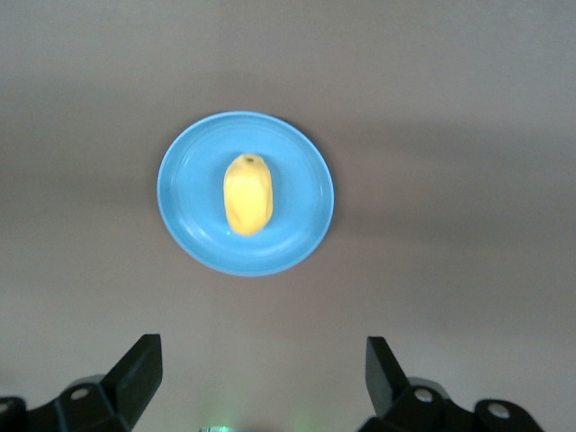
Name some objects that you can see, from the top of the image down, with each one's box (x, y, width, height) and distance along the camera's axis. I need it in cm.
- blue plate: [158, 112, 176, 164], 40.8 cm
- yellow mango: [223, 153, 50, 83], 35.0 cm

